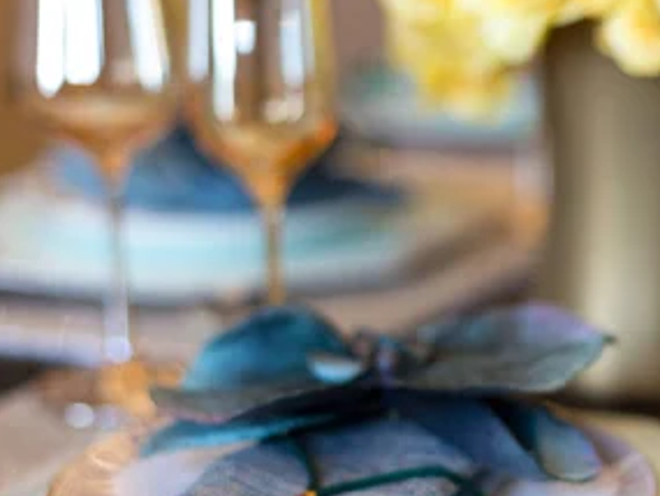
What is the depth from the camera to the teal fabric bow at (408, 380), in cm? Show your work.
Edges: (159, 409), (590, 441)
Actual span across the view ≈ 17.8 cm
Span in the image = √((590 − 159)² + (441 − 409)²) = 432 px
Focal length ≈ 1600 px
Depth = focal length × actual span ÷ span in the image = 1600 × 17.8 ÷ 432 = 65.9 cm
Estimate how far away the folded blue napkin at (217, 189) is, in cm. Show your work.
Edges: (68, 187), (396, 187)
Actual span across the view ≈ 21.9 cm
Span in the image = 396 − 68 = 328 px
Depth = focal length × actual span ÷ span in the image = 1600 × 21.9 ÷ 328 = 106.8 cm
